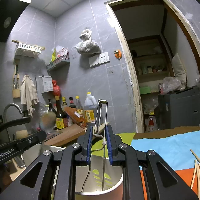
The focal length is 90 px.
Q1. If I'm looking through this camera, how far away is the coloured cloth @ (167, 143)?
[A] 23.0 centimetres
[B] 12.4 centimetres
A1. [A]

Q2. Checking: how far is the spot at (177, 89) from my camera right now?
[A] 82.6 centimetres
[B] 44.8 centimetres
[C] 24.3 centimetres
A2. [A]

Q3. The spot at (114, 26) and the spot at (66, 50): how much farther off is the second one?
[A] 8.8 centimetres
[B] 32.2 centimetres
[C] 16.8 centimetres
[D] 4.6 centimetres
A3. [C]

